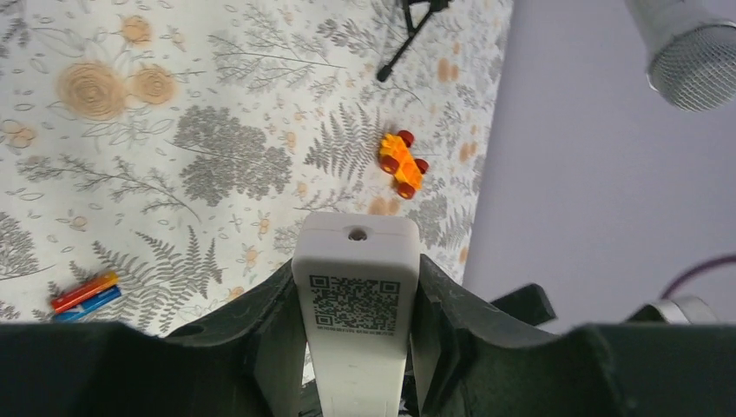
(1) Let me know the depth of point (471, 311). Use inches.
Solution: 3.5 inches
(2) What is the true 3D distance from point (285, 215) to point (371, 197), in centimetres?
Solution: 15.0 centimetres
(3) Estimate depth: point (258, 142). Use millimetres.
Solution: 372 millimetres
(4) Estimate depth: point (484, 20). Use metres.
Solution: 0.688 metres
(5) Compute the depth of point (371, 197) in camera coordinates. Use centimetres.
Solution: 53.2 centimetres
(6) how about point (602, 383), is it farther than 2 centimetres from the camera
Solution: Yes
